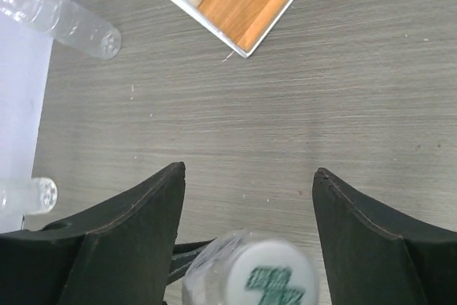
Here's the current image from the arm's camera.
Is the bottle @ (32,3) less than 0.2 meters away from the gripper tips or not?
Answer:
No.
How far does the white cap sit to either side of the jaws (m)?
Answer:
Right: 0.01 meters.
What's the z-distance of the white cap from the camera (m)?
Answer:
Roughly 0.10 meters.
